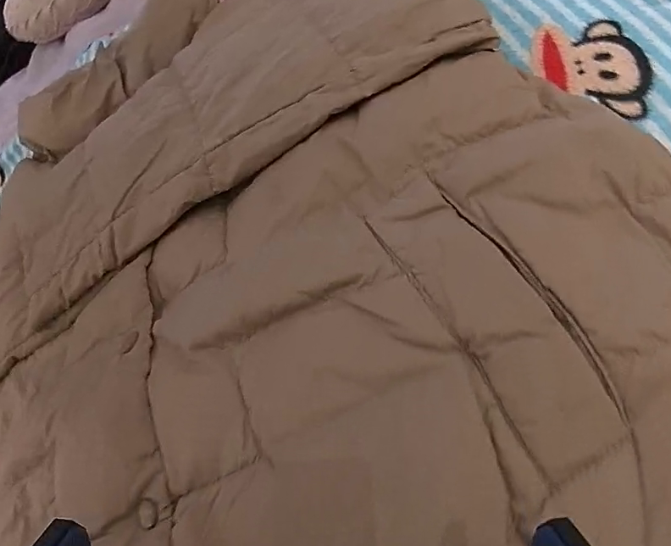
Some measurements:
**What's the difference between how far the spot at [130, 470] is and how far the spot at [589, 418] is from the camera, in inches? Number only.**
3.3

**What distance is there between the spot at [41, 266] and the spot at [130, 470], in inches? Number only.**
8.3

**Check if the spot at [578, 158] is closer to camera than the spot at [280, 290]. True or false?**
True

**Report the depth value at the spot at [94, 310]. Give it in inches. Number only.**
13.3

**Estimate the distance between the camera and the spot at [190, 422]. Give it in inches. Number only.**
9.5

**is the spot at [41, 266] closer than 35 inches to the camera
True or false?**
True

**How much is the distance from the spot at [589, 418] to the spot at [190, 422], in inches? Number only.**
7.2

